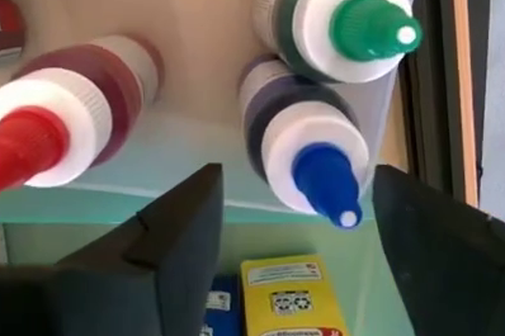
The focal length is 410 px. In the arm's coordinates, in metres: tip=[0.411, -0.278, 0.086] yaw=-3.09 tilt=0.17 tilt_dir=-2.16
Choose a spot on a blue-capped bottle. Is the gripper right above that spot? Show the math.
Blue-capped bottle: pixel (302, 146)
Where the gripper would land: (302, 182)
Offset right in the picture ≈ -0.001 m
Offset up in the picture ≈ 0.011 m
Picture right, in the arm's axes = (cos(yaw), sin(yaw)) = (cos(-3.09), sin(-3.09)) = (-0.999, -0.052)
Picture up, in the arm's axes = (-sin(yaw), cos(yaw)) = (0.052, -0.999)
Move = offset right · picture right + offset up · picture up = -0.001 · (-0.999, -0.052) + 0.011 · (0.052, -0.999) = (0.002, -0.011) m
New position = tip + move = (0.411, -0.278) + (0.002, -0.011) = (0.413, -0.289) m
Length of the move = √(0.002² + (-0.011)²) = 0.011 m
Lined up (within 0.02 m)? 0.011 < 0.02, so yes
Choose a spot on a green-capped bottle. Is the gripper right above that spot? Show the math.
Green-capped bottle: pixel (348, 20)
Where the gripper would land: (302, 182)
Offset right in the picture ≈ 0.007 m
Offset up in the picture ≈ 0.042 m
Picture right, in the arm's axes = (cos(yaw), sin(yaw)) = (cos(-3.09), sin(-3.09)) = (-0.999, -0.052)
Picture up, in the arm's axes = (-sin(yaw), cos(yaw)) = (0.052, -0.999)
Move = offset right · picture right + offset up · picture up = 0.007 · (-0.999, -0.052) + 0.042 · (0.052, -0.999) = (-0.005, -0.042) m
New position = tip + move = (0.411, -0.278) + (-0.005, -0.042) = (0.406, -0.320) m
Length of the move = √((-0.005)² + (-0.042)²) = 0.042 m
Lined up (within 0.02 m)? 0.042 ≥ 0.02, so no
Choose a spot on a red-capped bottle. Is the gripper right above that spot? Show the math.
Red-capped bottle: pixel (50, 134)
Where the gripper would land: (302, 182)
Offset right in the picture ≈ -0.058 m
Offset up in the picture ≈ 0.017 m
Picture right, in the arm's axes = (cos(yaw), sin(yaw)) = (cos(-3.09), sin(-3.09)) = (-0.999, -0.052)
Picture up, in the arm's axes = (-sin(yaw), cos(yaw)) = (0.052, -0.999)
Move = offset right · picture right + offset up · picture up = -0.058 · (-0.999, -0.052) + 0.017 · (0.052, -0.999) = (0.059, -0.014) m
New position = tip + move = (0.411, -0.278) + (0.059, -0.014) = (0.470, -0.292) m
Length of the move = √(0.059² + (-0.014)²) = 0.061 m
Lined up (within 0.02 m)? 0.061 ≥ 0.02, so no
